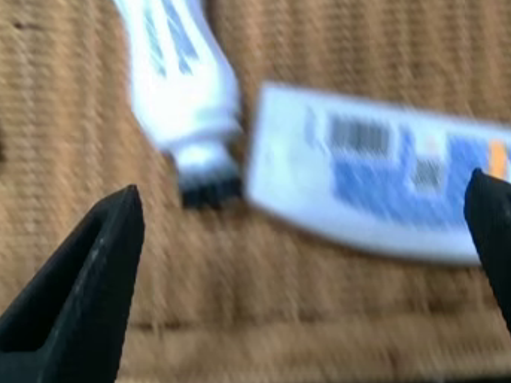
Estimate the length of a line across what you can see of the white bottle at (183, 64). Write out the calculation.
Actual size ≈ 3.6 cm
Edge pixels: (132, 80), (222, 54)
Size in pixels = √((222 - 132)² + (80 - 54)²) = 94 px
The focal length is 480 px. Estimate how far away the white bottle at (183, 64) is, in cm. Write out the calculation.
Depth = focal length · actual size / size in pixels = 480 · 3.6 / 94 = 18.4 cm
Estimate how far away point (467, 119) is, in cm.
23.4
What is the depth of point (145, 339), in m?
0.206
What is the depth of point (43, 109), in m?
0.210
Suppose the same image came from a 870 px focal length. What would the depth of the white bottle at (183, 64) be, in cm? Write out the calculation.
Depth = focal length · actual size / size in pixels = 870 · 3.6 / 94 = 33.3 cm
